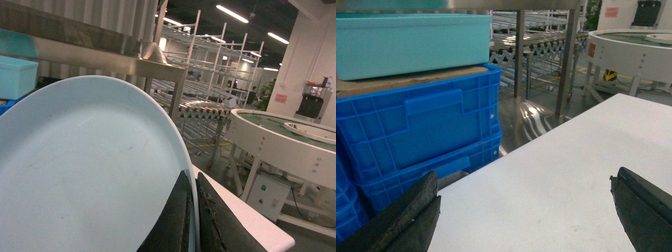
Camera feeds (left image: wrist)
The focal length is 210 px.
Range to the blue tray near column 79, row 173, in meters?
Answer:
0.133 meters.
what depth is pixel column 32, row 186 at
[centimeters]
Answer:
Roughly 13.8 centimeters.
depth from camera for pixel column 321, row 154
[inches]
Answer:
Approximately 55.3 inches.
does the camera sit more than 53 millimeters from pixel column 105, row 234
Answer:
Yes.
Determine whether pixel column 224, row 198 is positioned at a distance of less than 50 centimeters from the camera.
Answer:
No.
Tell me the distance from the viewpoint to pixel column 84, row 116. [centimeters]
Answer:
Around 14.6 centimeters.
